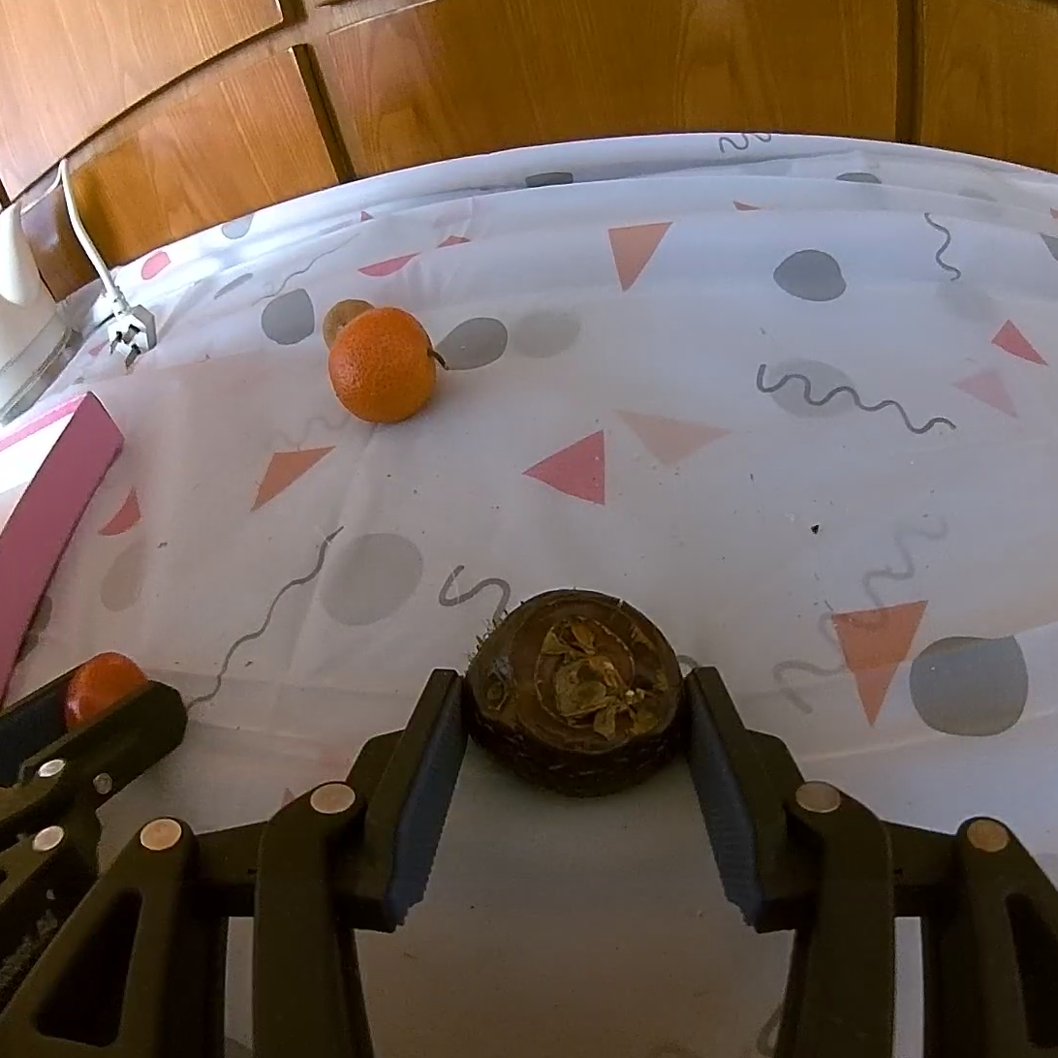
**Against the dark brown round fruit at [576, 681], is the orange at [378, 357] positioned right or left in this shot?**
left

**Is the dark brown round fruit at [576, 681] more than 20mm wide? Return a boolean.**
true

**Given the location of the dark brown round fruit at [576, 681], what camera-frame translation (left/right, up/down, forward/back) would bring the patterned cloth at [964, 454] to it? Answer in millimeters. No need to be exact.**
117mm left, 50mm down and 43mm back

**As seen in the frame, should the dark brown round fruit at [576, 681] be carried up or down to reach the orange at [378, 357]?**
up

